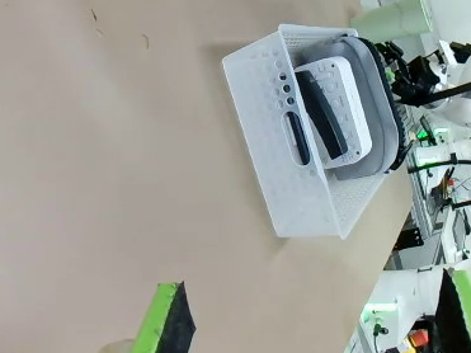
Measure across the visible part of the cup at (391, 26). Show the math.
Real size ≈ 7.3 cm
Edges: (385, 5), (396, 39)
Size in the image = √((396 − 385)² + (39 − 5)²) = 36 px
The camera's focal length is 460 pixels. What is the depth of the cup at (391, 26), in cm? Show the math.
Distance = focal length × real size / size in the image = 460 × 7.3 / 36 = 93.3 cm
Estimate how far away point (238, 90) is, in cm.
45.2
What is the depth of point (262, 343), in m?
0.400
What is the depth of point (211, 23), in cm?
44.9
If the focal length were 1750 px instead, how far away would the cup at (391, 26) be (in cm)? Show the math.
Distance = focal length × real size / size in the image = 1750 × 7.3 / 36 = 354.9 cm
